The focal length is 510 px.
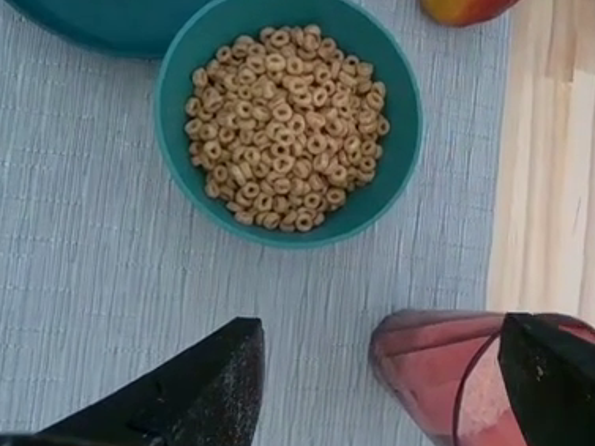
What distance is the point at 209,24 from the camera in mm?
297

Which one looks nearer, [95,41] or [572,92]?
[95,41]

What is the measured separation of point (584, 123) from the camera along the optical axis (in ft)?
1.33

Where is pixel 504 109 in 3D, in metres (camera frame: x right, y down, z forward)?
(0.161, -0.088, 0.393)

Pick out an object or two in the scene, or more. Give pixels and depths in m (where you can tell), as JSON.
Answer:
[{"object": "teal bowl", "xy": [289, 111], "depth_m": 0.302}, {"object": "pink cup", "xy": [471, 402]}]

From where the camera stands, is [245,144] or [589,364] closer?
[589,364]

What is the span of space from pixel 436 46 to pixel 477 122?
65 millimetres

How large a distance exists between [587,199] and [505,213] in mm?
78

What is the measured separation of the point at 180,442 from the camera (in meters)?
0.06

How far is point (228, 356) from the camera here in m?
0.08

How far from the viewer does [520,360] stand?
93 mm

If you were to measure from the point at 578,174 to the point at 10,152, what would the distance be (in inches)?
16.10

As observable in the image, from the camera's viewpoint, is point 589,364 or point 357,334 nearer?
point 589,364

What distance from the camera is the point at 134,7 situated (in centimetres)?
33.8

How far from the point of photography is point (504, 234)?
15.22 inches

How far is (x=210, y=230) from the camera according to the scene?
348 mm

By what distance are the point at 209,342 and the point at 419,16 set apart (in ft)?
1.18

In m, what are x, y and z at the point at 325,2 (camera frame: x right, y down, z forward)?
(0.017, -0.129, 0.305)
